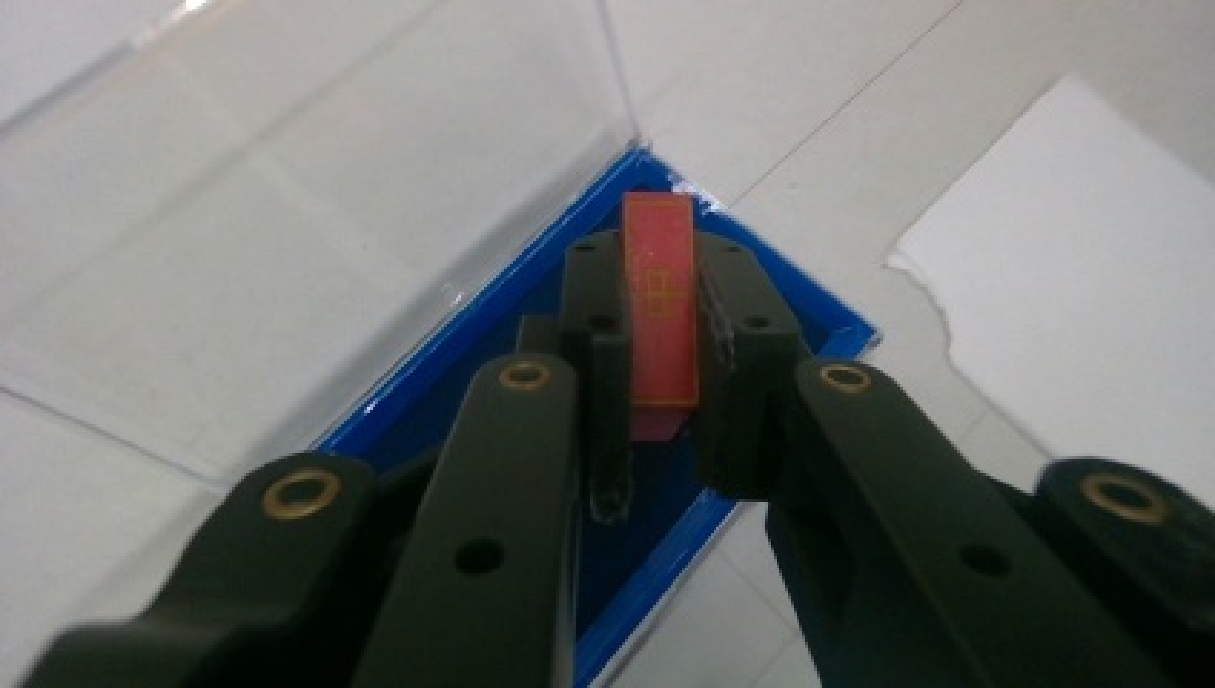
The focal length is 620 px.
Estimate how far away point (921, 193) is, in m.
0.190
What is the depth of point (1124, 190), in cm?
19.2
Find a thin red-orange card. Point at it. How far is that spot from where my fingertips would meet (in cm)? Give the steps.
Where the fingertips would meet: pixel (635, 317), depth ≈ 10.8 cm
Thin red-orange card: pixel (660, 308), depth ≈ 10.4 cm
Forward = object depth - fingertip depth = 10.4 - 10.8 = -0.4 cm
Right of the fingertips ≈ 0.4 cm
Down from the fingertips ≈ -0.1 cm
Distance = sqrt(forward^2 + right^2 + down^2) = sqrt((-0.4)^2 + 0.4^2 + (-0.1)^2) = 0.6 cm
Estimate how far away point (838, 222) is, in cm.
18.7
